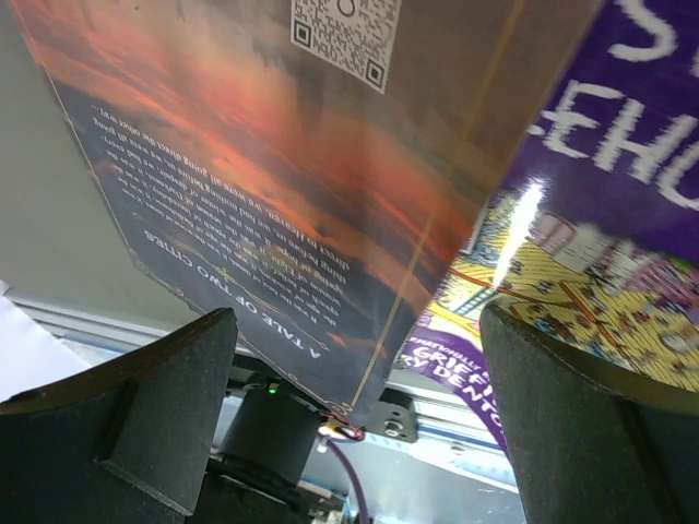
### Measure how much further back the spot at (122, 117) is relative to the spot at (421, 68).
Something like 61 millimeters.

### camera to the spot at (47, 329) distance pls
Around 459 millimeters.

### How far is the spot at (584, 191) located from the spot at (122, 117)?
Estimated: 126 millimeters.

### Relative to the camera, is the spot at (273, 400) nearer than the spot at (585, 213)?
Nope

